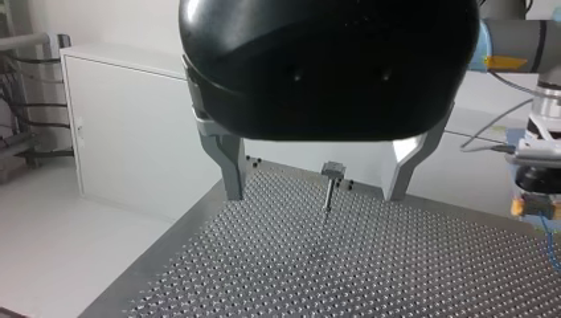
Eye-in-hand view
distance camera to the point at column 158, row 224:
1863 mm
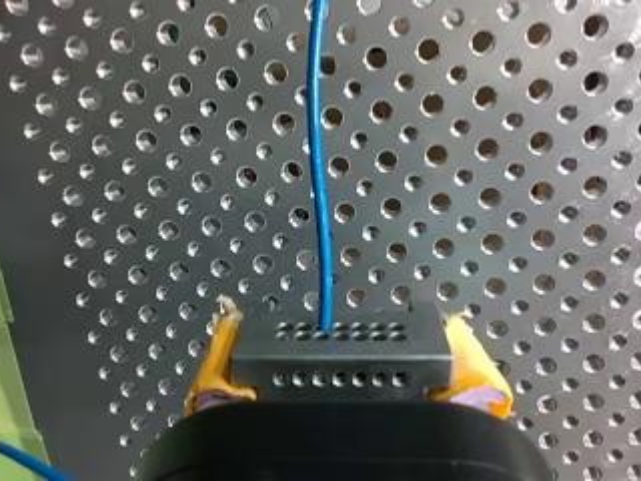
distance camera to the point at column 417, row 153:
245 mm
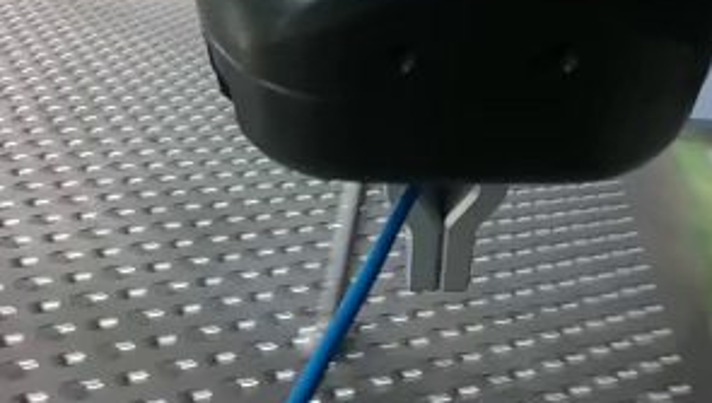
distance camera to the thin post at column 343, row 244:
241 mm
